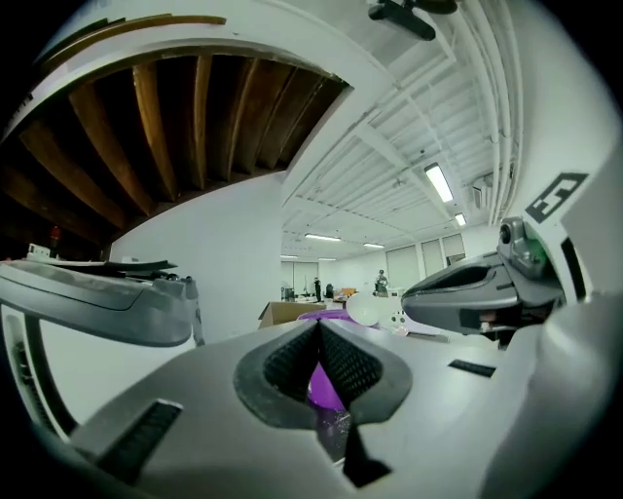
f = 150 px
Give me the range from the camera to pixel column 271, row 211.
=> About 1.700 meters
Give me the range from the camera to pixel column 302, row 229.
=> About 3.956 meters
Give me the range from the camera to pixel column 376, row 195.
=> About 2.559 meters
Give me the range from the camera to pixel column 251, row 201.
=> About 1.542 meters
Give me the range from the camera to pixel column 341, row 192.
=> About 2.522 meters
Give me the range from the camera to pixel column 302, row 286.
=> About 5.340 meters
